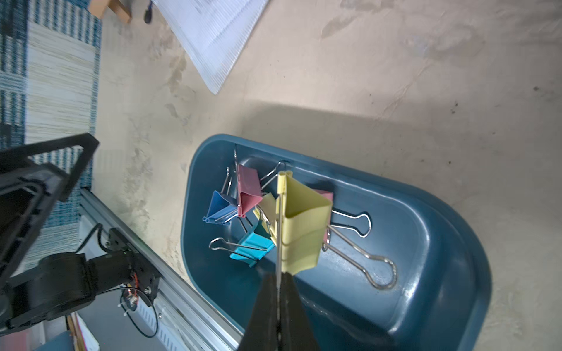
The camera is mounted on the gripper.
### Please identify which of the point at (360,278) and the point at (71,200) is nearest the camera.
The point at (360,278) is in front.

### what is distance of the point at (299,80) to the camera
Its depth is about 22.0 cm.

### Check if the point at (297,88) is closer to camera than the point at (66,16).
Yes

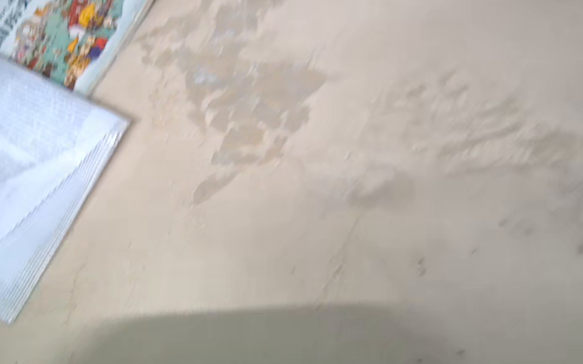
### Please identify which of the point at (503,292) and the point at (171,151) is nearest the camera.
The point at (503,292) is in front.

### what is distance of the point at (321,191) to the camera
Its depth is about 26.7 cm.

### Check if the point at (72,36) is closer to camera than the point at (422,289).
No

